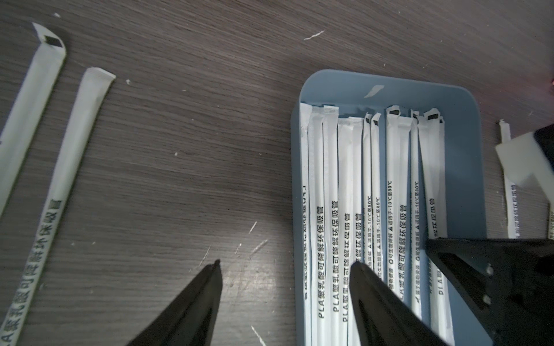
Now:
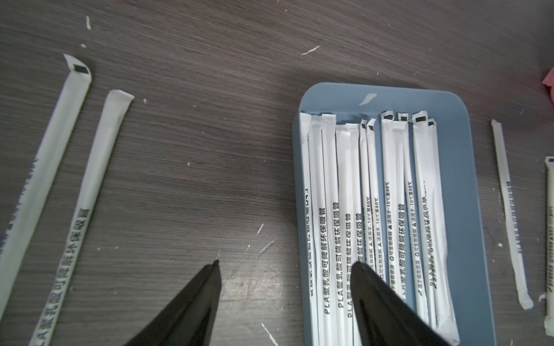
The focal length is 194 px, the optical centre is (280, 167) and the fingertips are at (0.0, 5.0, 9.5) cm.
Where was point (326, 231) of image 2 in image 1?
[324, 231]
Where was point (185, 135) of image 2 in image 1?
[173, 123]
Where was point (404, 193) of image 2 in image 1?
[408, 194]
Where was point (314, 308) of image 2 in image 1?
[308, 312]
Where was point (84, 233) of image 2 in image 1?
[56, 227]
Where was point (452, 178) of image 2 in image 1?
[459, 180]
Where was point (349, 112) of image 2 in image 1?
[354, 105]
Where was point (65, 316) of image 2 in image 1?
[34, 316]
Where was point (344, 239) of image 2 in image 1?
[342, 240]
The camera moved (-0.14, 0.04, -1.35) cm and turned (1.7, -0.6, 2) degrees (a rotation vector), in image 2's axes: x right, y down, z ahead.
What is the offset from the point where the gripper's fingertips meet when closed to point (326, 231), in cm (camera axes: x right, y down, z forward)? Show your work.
Same point in image 1: (324, 231)
Lens distortion: small
Without the rotation = (324, 231) rotated by (-1.7, 0.6, -2) degrees = (329, 236)
Disparity in y = 236 - 231 = 5 px, too small to triangulate
Estimated depth: about 18.3 cm
Right of the camera: about 4.4 cm
Down from the camera: about 5.6 cm
From the fingertips = (right, down, depth) - fingertips = (4.4, 5.6, 18.3) - (0.0, 5.0, 9.5) = (4.4, 0.6, 8.8) cm
Would closing now pinch that exact spot? no
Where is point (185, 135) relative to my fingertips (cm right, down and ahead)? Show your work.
Same point in image 1: (173, 123)
Lens distortion: small
Without the rotation = (173, 123) rotated by (-1.7, 0.6, -2) degrees = (175, 133)
Disparity in x = 175 - 185 = -10 px
Pixels from centre = 175 - 280 = -105 px
Depth = (focal length * move right - pixels from centre * move ahead) / disparity = (194 * (-0.14) - (-105) * (-1.35)) / (-10) = (-27.16 - 141.75) / (-10) = -168.91 / (-10) = 16.9 cm
Right of the camera: about -8.3 cm
Down from the camera: about -2.6 cm
From the fingertips = (right, down, depth) - fingertips = (-8.3, -2.6, 16.9) - (0.0, 5.0, 9.5) = (-8.3, -7.6, 7.4) cm
Would closing now pinch that exact spot? no
